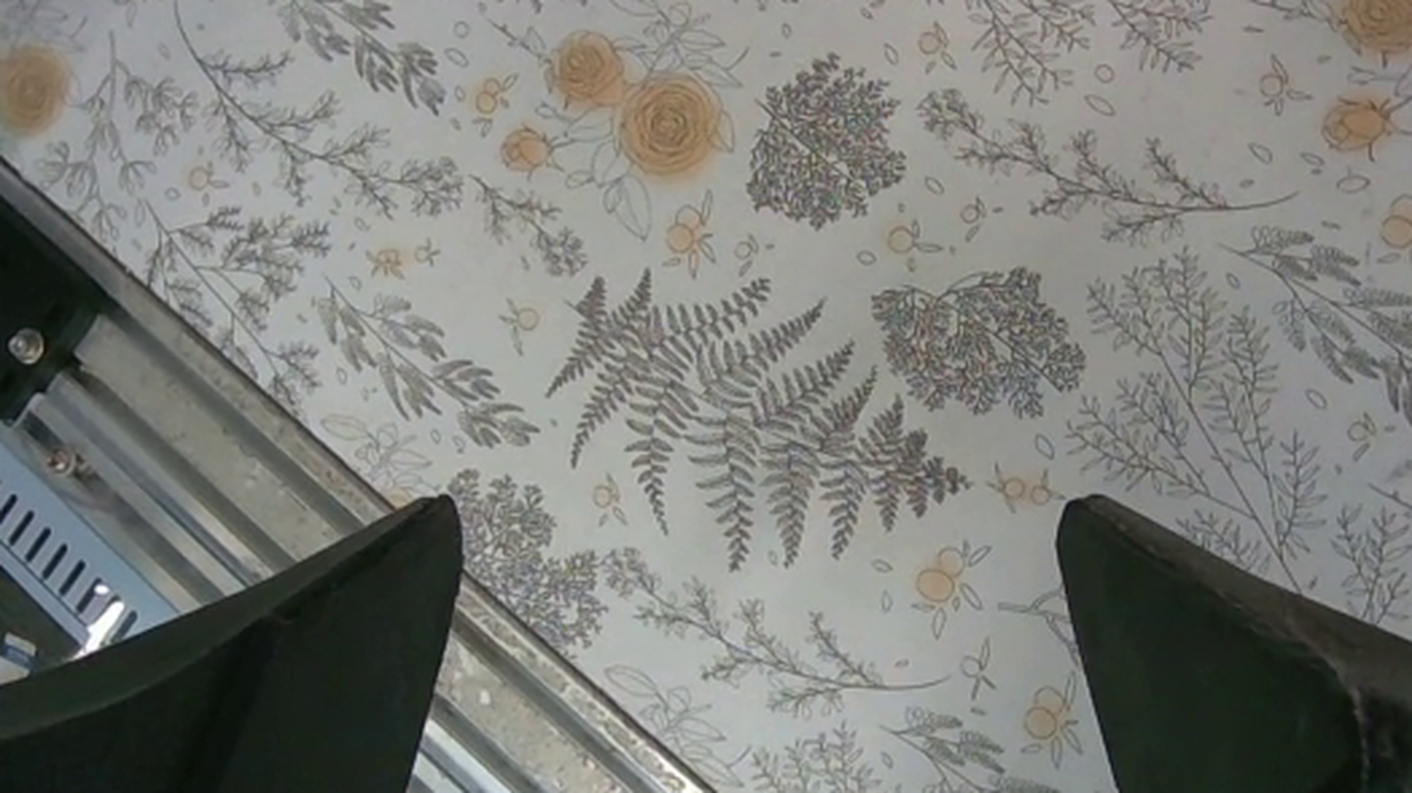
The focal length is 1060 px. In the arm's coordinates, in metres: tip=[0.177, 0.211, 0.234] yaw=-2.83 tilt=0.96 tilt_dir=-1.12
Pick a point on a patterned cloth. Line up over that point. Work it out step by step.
Patterned cloth: pixel (633, 111)
Spot straight below the gripper: (898, 479)
Offset right in the picture ≈ -0.097 m
Offset up in the picture ≈ 0.138 m
Picture right, in the arm's axes = (cos(yaw), sin(yaw)) = (cos(-2.83), sin(-2.83)) = (-0.952, -0.307)
Picture up, in the arm's axes = (-sin(yaw), cos(yaw)) = (0.307, -0.952)
Move = offset right × picture right + offset up × picture up = -0.097 × (-0.952, -0.307) + 0.138 × (0.307, -0.952) = (0.135, -0.102) m
New position = tip + move = (0.177, 0.211) + (0.135, -0.102) = (0.312, 0.109) m
Length of the move = √(0.135² + (-0.102)²) = 0.169 m
Already lined up (within 0.02 m)? 0.169 ≥ 0.02, so no
